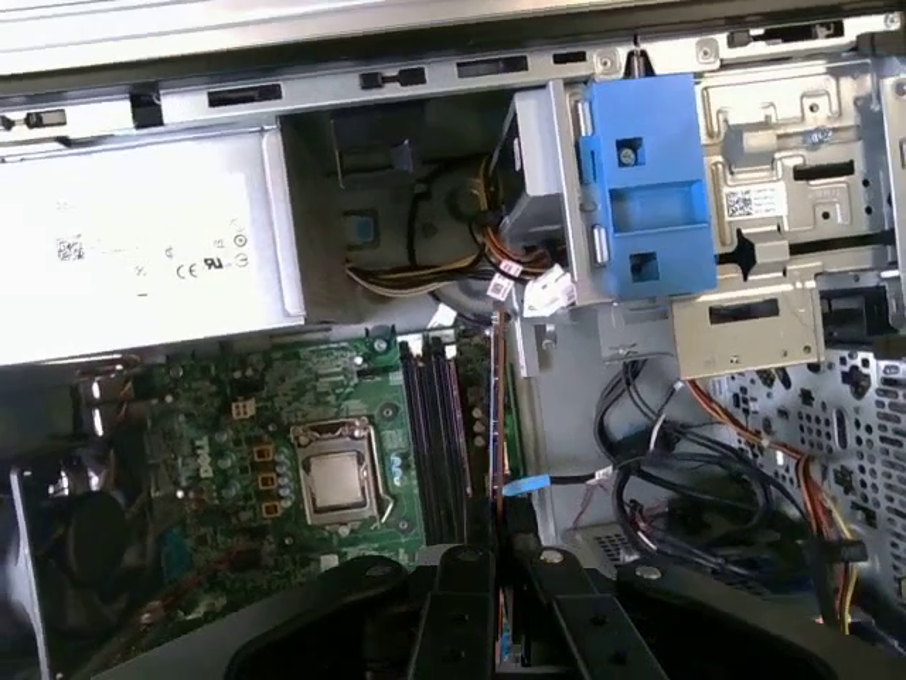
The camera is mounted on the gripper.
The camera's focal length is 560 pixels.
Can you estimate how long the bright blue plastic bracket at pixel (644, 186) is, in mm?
It measures roughly 81 mm.
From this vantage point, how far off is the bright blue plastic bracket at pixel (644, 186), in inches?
The depth is 8.3 in.
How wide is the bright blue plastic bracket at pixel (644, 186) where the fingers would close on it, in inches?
Around 1.8 in, I'd say.
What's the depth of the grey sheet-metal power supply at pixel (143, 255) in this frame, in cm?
Roughly 21.4 cm from the viewpoint.
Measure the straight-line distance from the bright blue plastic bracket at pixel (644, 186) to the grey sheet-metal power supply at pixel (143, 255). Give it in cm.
Straight line: 19.4 cm.
